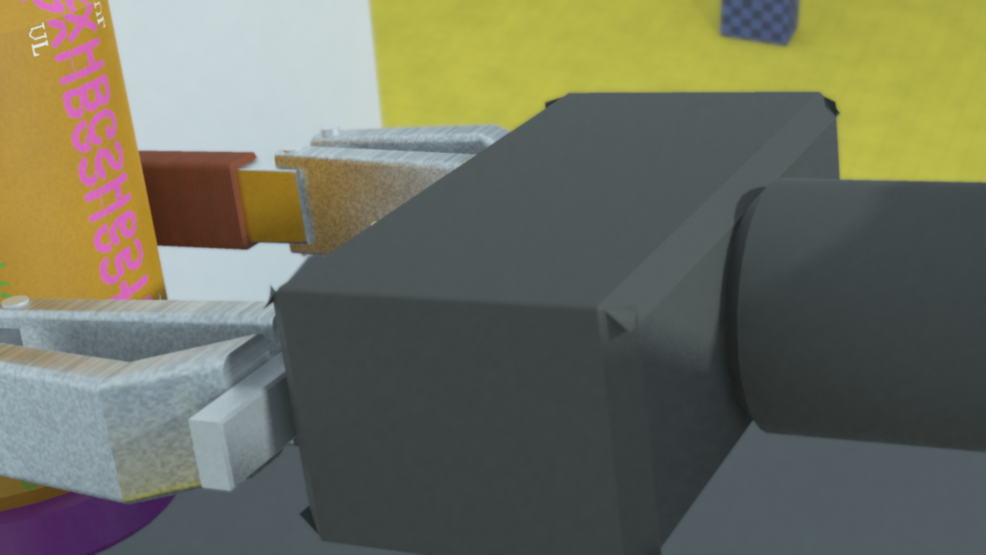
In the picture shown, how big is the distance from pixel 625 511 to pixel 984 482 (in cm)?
36.9

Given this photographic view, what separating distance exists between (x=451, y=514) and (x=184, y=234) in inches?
5.67

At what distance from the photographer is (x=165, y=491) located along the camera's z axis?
0.257 metres

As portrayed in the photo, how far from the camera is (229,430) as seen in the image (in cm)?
24.4

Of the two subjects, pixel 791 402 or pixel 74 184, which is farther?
pixel 74 184

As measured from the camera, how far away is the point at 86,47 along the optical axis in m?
0.322

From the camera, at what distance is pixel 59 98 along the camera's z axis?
12.43 inches

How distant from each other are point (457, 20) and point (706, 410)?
2441 mm

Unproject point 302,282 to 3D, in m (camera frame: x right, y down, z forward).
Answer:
(-0.028, 0.001, 0.248)

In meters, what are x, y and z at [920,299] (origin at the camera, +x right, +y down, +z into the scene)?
(0.061, 0.003, 0.242)

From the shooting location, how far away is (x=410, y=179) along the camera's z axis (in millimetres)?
339

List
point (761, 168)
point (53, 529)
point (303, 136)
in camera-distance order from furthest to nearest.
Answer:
point (303, 136) > point (53, 529) > point (761, 168)

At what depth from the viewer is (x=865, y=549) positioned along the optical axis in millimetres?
550

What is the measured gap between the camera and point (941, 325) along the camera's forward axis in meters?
0.241

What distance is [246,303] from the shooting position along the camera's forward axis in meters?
0.271

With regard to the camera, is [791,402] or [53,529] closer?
[791,402]

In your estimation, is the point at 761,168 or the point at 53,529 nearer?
the point at 761,168

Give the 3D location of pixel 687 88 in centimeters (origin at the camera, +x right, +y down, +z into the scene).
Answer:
(28.0, -27.3, 246.1)

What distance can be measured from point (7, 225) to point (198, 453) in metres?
0.088

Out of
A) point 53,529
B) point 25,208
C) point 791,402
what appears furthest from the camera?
point 53,529

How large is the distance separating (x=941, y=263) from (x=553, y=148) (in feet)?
0.261

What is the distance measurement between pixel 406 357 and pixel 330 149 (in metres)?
0.121

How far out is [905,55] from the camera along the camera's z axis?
2.504 m
